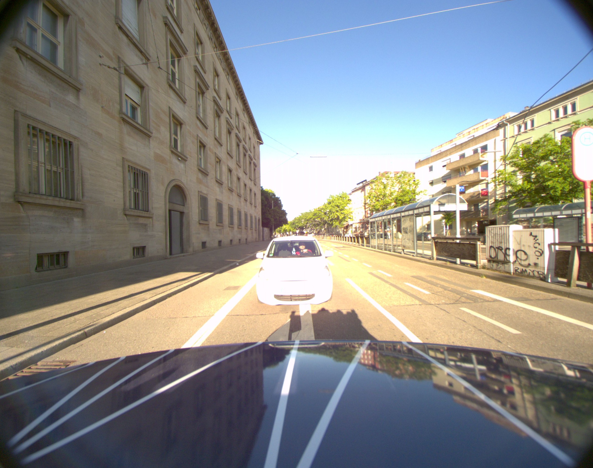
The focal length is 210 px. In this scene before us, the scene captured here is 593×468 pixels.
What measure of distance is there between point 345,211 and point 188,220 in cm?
5404

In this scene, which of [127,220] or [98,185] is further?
[127,220]

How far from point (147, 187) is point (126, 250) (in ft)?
10.6

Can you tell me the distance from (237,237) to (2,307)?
20.7 metres

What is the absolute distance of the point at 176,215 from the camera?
13.1 metres

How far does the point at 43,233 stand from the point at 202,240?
9961 mm

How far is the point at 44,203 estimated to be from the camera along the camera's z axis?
605cm

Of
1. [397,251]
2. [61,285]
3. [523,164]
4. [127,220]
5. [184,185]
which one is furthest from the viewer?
[523,164]

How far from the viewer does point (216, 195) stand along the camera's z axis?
745 inches

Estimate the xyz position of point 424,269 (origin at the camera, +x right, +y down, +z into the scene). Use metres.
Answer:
(5.26, 1.39, 8.66)

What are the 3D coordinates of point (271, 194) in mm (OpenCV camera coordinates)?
(-7715, -12064, 60511)

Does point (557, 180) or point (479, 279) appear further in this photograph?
point (557, 180)

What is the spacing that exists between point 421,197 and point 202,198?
41597 mm

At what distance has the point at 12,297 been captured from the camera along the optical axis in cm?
522

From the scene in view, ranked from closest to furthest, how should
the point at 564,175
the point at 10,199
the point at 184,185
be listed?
the point at 10,199, the point at 184,185, the point at 564,175

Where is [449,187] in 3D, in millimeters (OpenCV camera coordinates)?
(26243, -8370, 36018)

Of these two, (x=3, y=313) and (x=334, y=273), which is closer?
(x=3, y=313)

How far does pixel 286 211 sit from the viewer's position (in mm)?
61735

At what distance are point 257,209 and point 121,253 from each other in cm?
2934

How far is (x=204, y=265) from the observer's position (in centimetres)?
1061

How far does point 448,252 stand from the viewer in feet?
28.1

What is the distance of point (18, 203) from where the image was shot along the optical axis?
5.49 m

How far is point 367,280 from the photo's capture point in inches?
278
